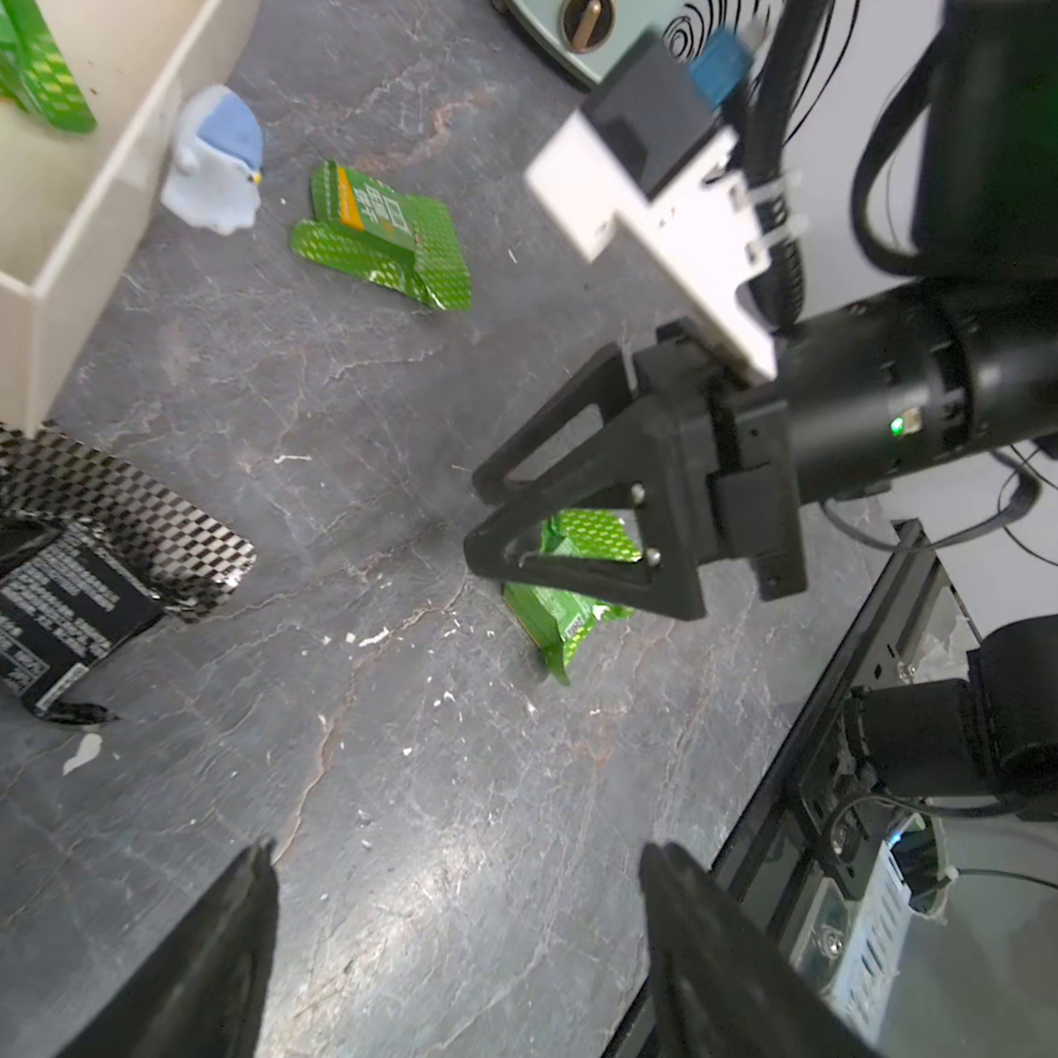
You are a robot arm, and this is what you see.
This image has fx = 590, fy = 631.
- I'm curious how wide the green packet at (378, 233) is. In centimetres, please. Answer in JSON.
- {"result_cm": 5}
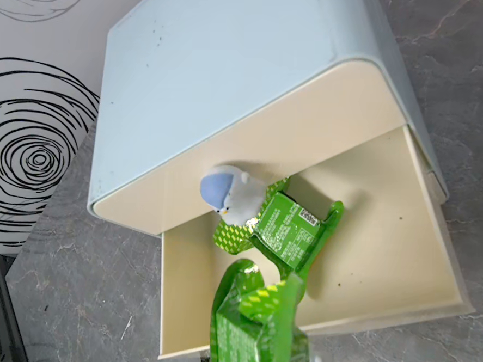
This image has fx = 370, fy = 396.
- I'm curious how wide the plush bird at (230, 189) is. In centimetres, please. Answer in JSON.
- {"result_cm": 3}
